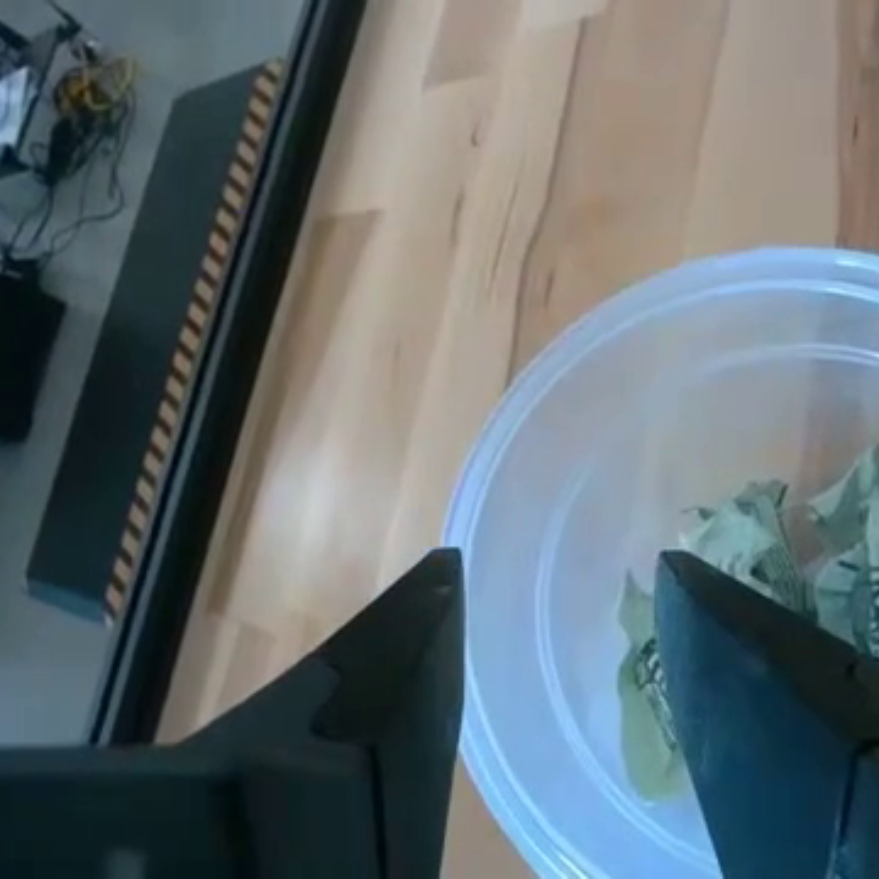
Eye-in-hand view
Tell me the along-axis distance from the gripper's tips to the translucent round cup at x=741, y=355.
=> 4.6cm from the fingertips.
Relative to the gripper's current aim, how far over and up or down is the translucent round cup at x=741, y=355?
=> 3.6cm right and 2.1cm up should do it.
